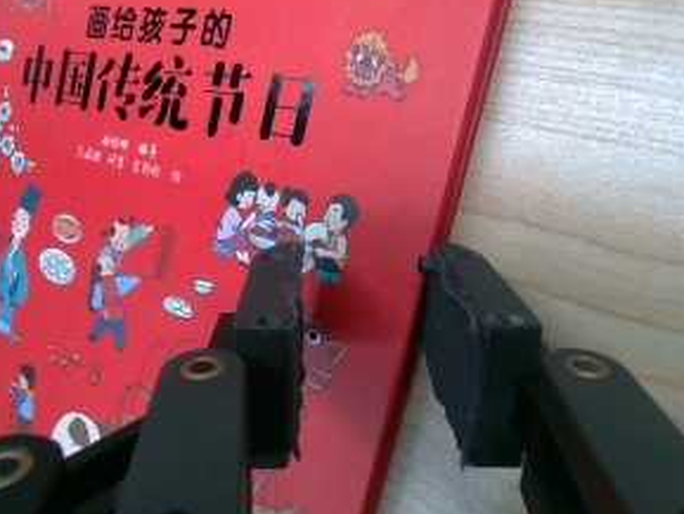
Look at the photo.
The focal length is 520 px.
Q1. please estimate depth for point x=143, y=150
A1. Seen from the camera, point x=143, y=150 lies at a depth of 132 mm.

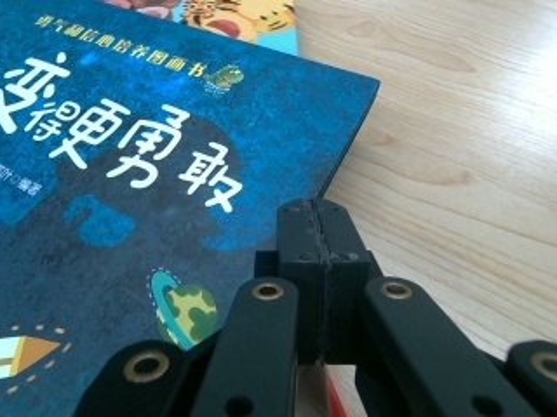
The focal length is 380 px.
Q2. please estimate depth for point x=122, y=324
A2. Seen from the camera, point x=122, y=324 lies at a depth of 85 mm.

